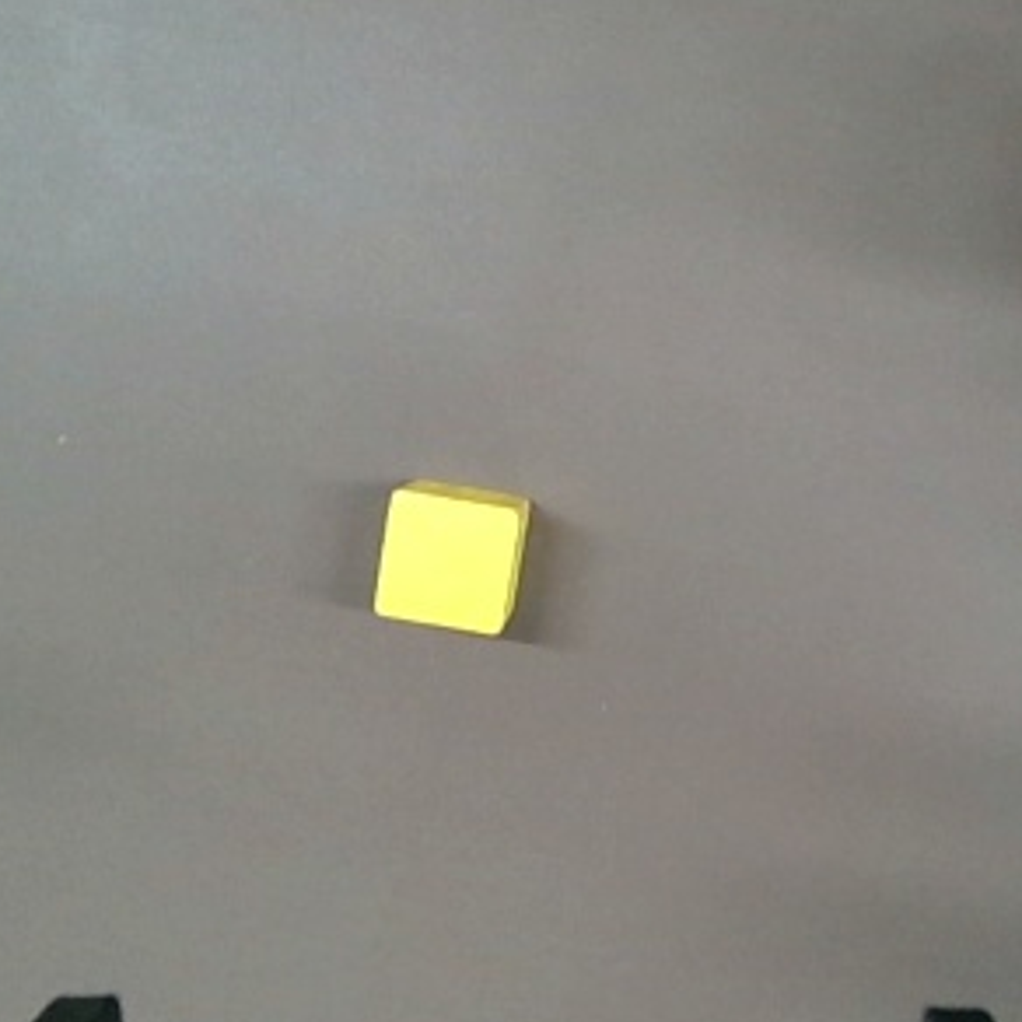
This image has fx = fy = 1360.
[INFO] true width of the block: 0.057 m.
